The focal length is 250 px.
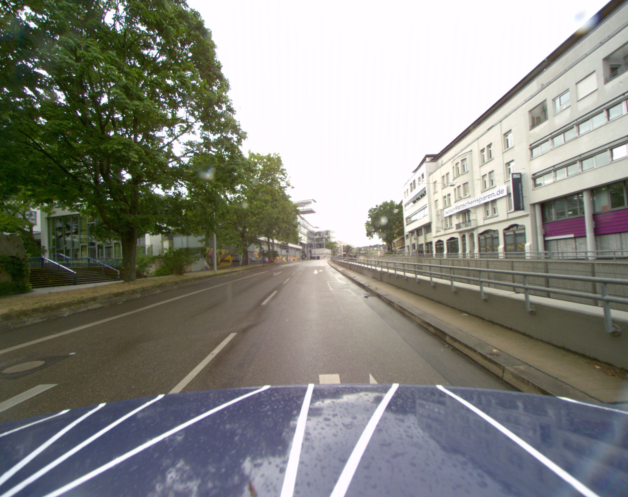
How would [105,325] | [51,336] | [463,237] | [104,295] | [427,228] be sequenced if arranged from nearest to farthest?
1. [51,336]
2. [105,325]
3. [104,295]
4. [463,237]
5. [427,228]

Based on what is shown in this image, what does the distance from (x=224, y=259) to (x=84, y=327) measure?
3204cm

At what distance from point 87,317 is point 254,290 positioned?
6314 millimetres

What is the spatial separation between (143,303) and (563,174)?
37250mm

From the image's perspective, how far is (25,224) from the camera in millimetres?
28794

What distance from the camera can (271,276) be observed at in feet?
68.7

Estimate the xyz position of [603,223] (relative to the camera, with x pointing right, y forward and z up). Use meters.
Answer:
(23.24, 20.36, 1.96)

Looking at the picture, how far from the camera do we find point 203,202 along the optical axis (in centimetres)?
1737

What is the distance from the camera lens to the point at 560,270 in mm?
11417

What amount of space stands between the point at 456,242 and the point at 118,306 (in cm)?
4252

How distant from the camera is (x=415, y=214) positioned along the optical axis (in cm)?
5453

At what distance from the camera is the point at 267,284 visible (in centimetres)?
1491

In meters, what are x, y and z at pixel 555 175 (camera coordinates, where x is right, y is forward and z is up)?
(22.23, 23.48, 6.64)

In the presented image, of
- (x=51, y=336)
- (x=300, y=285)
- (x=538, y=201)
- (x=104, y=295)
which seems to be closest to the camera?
(x=51, y=336)

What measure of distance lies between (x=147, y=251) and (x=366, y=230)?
2449 inches

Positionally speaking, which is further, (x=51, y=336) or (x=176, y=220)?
(x=176, y=220)

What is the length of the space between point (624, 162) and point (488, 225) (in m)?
14.2

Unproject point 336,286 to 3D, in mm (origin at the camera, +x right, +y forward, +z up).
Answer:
(1147, 12998, -1979)

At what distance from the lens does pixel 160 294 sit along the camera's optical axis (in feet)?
39.5

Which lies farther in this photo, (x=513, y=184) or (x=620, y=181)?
(x=513, y=184)

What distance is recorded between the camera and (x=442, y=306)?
622cm

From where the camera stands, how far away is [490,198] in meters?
31.3
